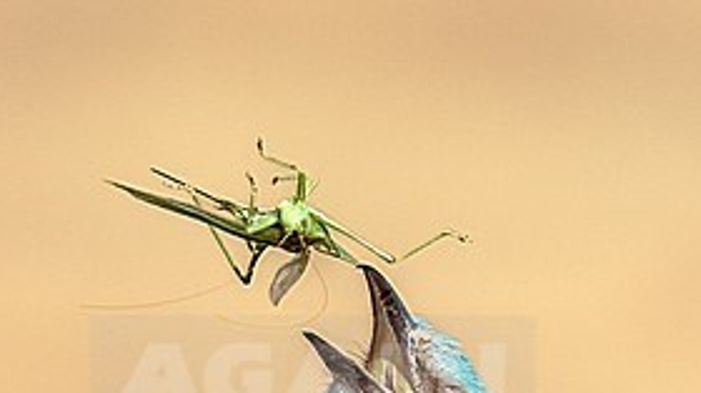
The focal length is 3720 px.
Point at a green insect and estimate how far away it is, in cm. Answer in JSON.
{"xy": [271, 224], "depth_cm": 130.6}
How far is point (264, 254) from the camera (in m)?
1.315
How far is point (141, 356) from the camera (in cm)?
135.5
